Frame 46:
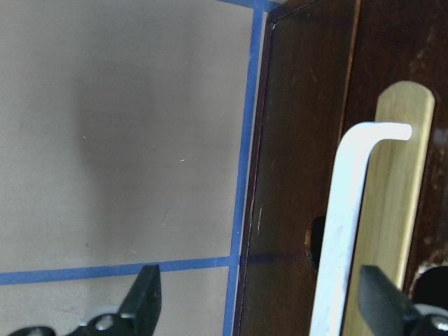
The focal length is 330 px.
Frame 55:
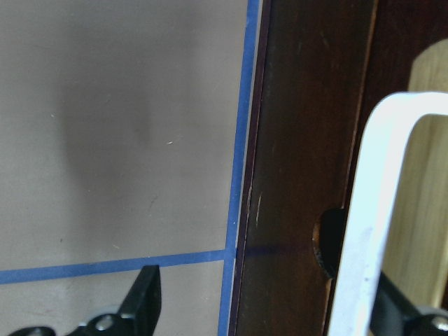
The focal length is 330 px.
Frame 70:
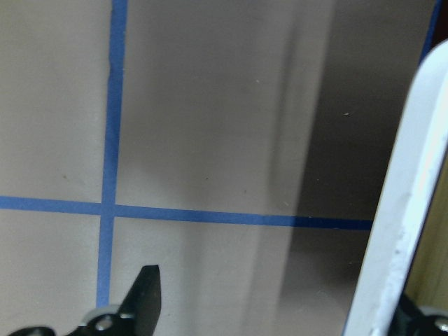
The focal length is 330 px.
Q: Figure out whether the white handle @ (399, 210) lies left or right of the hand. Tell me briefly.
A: From the hand's current position, the white handle @ (399, 210) is to the right.
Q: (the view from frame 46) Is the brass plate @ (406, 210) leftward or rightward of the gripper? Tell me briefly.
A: With the gripper as reference, the brass plate @ (406, 210) sits to the right.
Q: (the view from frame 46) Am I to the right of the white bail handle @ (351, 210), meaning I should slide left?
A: No.
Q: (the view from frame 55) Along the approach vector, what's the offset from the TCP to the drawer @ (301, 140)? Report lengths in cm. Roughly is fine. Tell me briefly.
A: The remaining forward travel before the fingers are even with the drawer @ (301, 140) is 7 cm.
